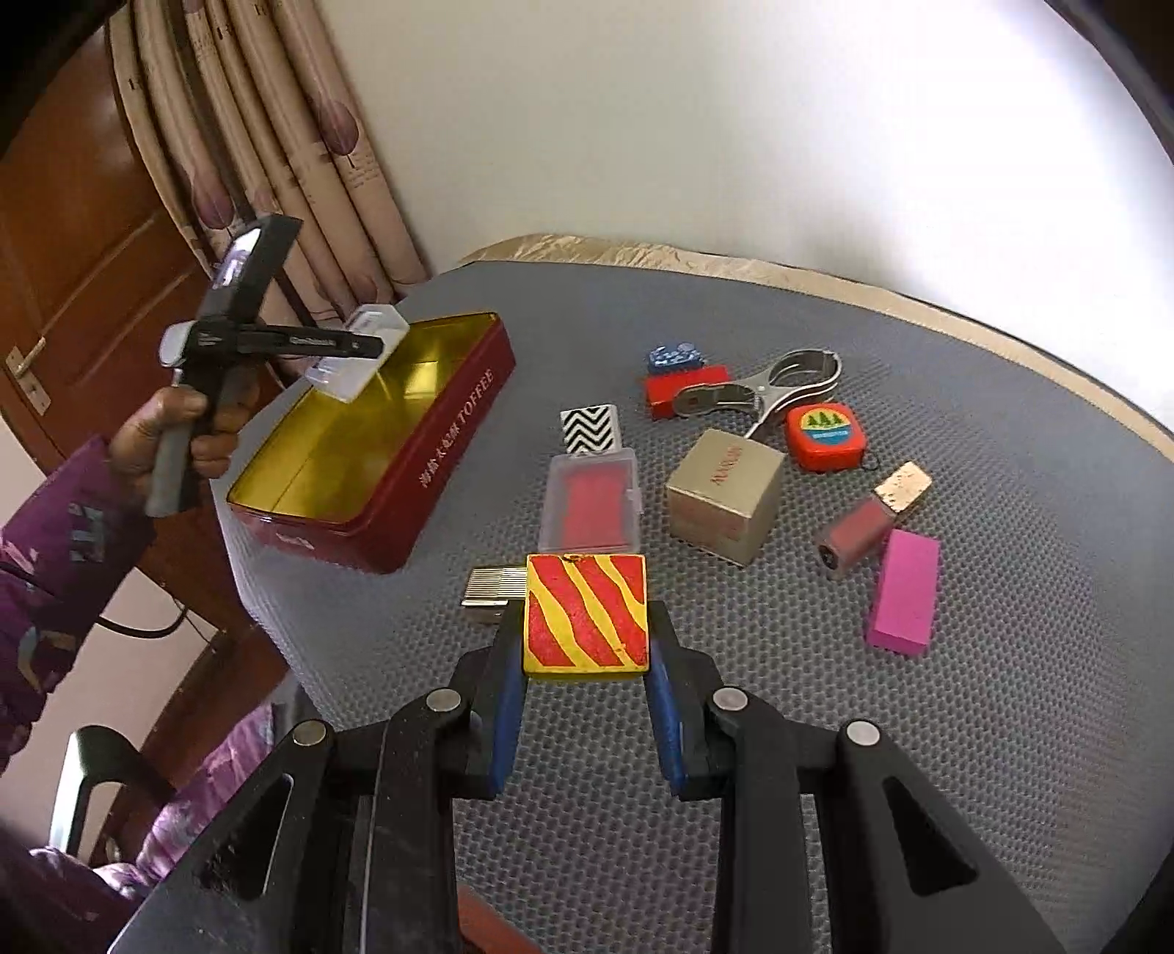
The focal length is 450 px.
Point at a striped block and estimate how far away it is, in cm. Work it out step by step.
Position in the image: (585, 615)
Opposite edges: (524, 615), (646, 615)
Apparent span = 646 - 524 = 122 px
True span ≈ 2.8 cm
Depth = focal length × true span / apparent span = 450 × 2.8 / 122 = 10.3 cm
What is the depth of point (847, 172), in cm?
28.1
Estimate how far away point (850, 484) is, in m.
0.205
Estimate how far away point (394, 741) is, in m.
0.062
